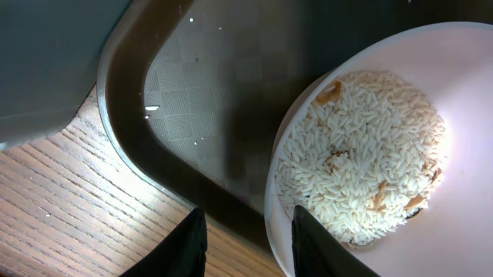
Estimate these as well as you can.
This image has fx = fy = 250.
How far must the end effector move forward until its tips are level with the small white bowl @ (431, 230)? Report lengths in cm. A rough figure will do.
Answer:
2
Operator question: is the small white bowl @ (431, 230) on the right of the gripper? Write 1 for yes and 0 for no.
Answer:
1
